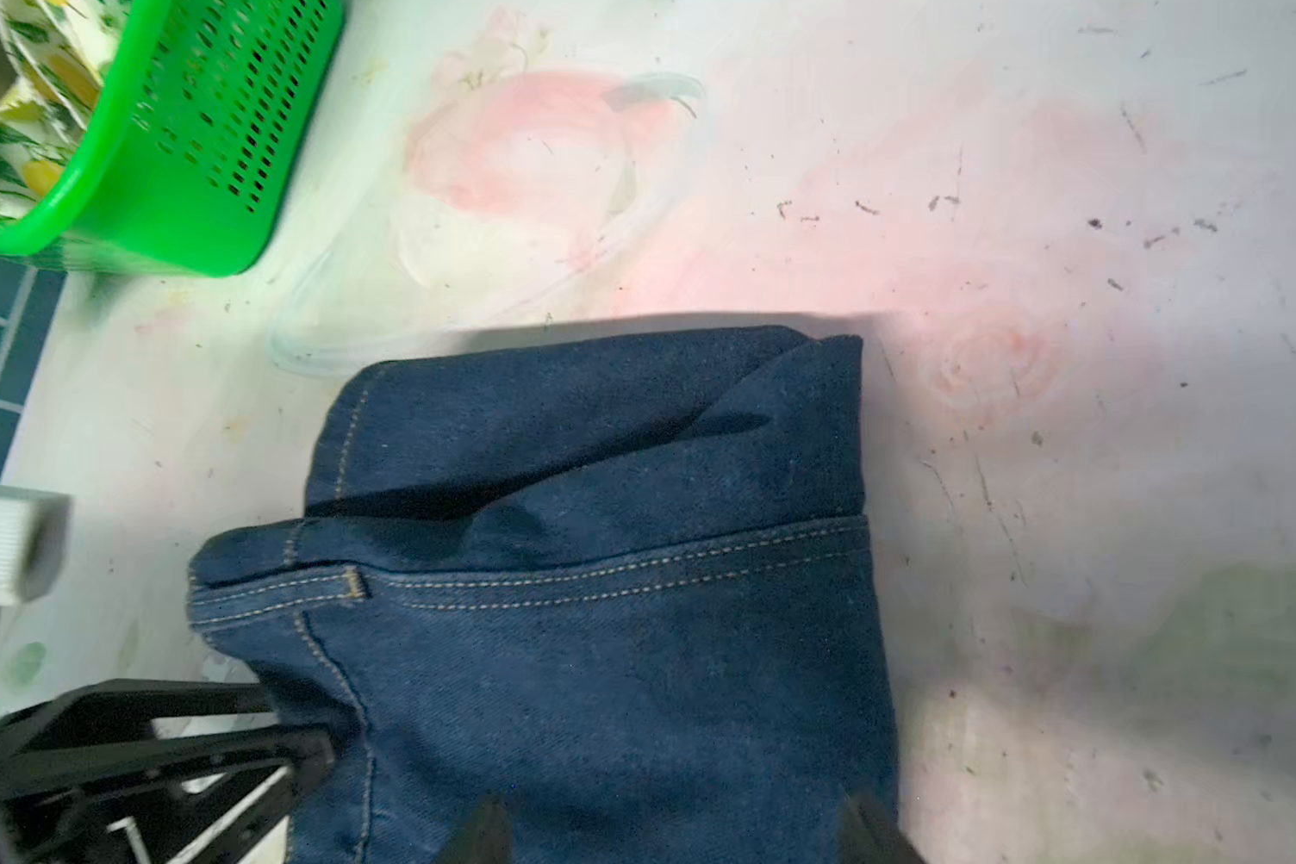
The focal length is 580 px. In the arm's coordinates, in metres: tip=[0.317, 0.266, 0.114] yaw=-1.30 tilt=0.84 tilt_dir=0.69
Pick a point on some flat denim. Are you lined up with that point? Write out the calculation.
Flat denim: pixel (587, 573)
Spot straight below the gripper: (765, 755)
Error right in the image: about -0.044 m
Error up in the image: about 0.044 m
Image right, in the arm's axes = (cos(yaw), sin(yaw)) = (cos(-1.30), sin(-1.30)) = (0.267, -0.964)
Image up, in the arm's axes = (-sin(yaw), cos(yaw)) = (0.964, 0.267)
Move = error right * image right + error up * image up = -0.044 * (0.267, -0.964) + 0.044 * (0.964, 0.267) = (0.031, 0.054) m
New position = tip + move = (0.317, 0.266) + (0.031, 0.054) = (0.348, 0.320) m
Distance to move = sqrt(0.031^2 + 0.054^2) = 0.062 m
Lined up (within 0.02 m)? 0.062 >= 0.02, so no
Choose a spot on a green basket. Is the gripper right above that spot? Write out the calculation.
Green basket: pixel (199, 127)
Spot straight below the gripper: (765, 755)
Error right in the image: about -0.286 m
Error up in the image: about 0.275 m
Image right, in the arm's axes = (cos(yaw), sin(yaw)) = (cos(-1.30), sin(-1.30)) = (0.267, -0.964)
Image up, in the arm's axes = (-sin(yaw), cos(yaw)) = (0.964, 0.267)
Move = error right * image right + error up * image up = -0.286 * (0.267, -0.964) + 0.275 * (0.964, 0.267) = (0.189, 0.349) m
New position = tip + move = (0.317, 0.266) + (0.189, 0.349) = (0.506, 0.615) m
Distance to move = sqrt(0.189^2 + 0.349^2) = 0.397 m
Lined up (within 0.02 m)? 0.397 >= 0.02, so no
